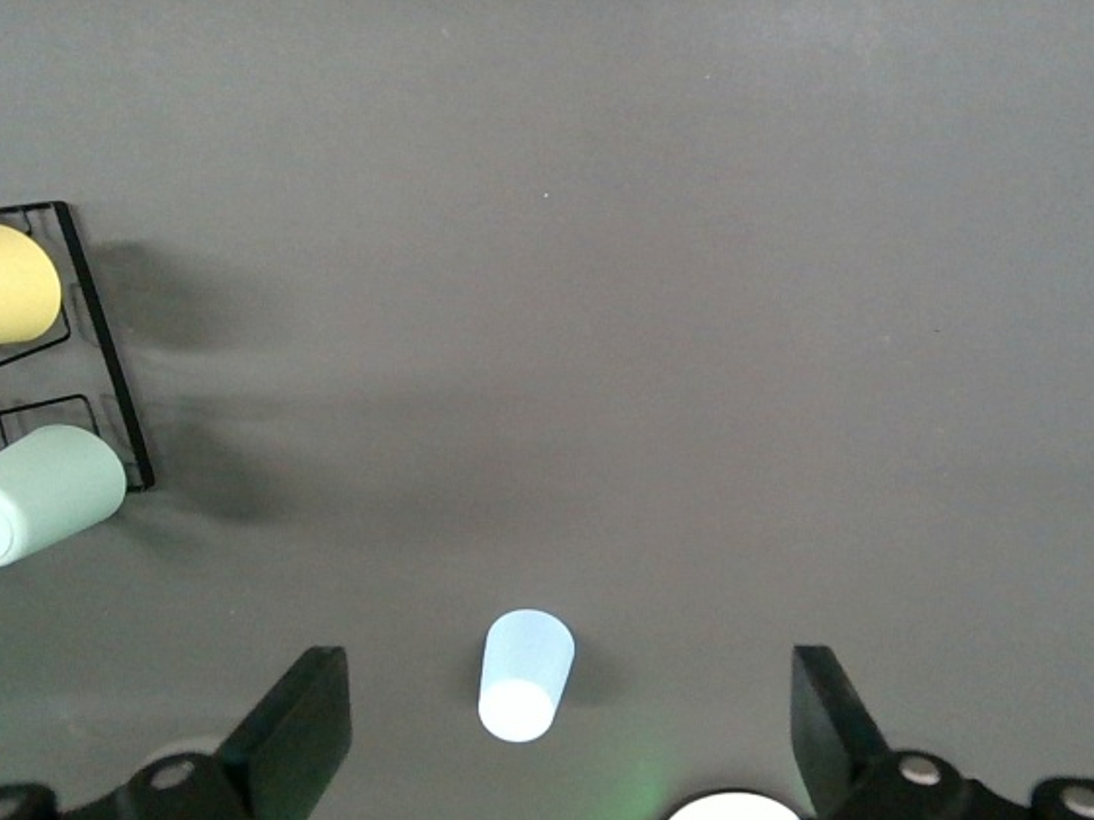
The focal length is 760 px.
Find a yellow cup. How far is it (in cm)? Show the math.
Position in the image: (16, 276)
Edge pixels: (18, 233), (18, 340)
Size in pixels = 340 - 233 = 107 px
Physical size ≈ 6.9 cm
Depth = focal length · physical size / size in pixels = 760 · 6.9 / 107 = 49.0 cm
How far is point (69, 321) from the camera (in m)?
0.57
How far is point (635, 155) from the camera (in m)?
0.52
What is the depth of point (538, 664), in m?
0.59
